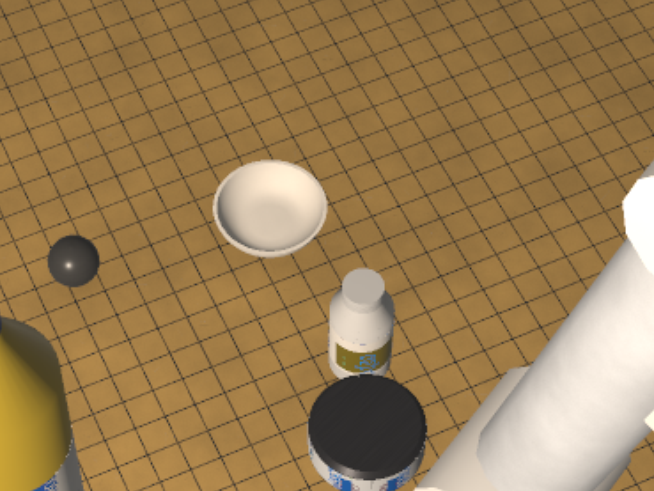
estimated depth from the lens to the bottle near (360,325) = 4.8 ft
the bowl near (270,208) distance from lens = 5.3 ft
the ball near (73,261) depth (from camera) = 5.1 ft
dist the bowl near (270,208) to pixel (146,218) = 0.3 ft
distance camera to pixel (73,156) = 5.4 ft
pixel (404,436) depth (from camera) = 4.9 ft
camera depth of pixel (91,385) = 5.0 ft
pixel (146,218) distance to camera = 5.3 ft
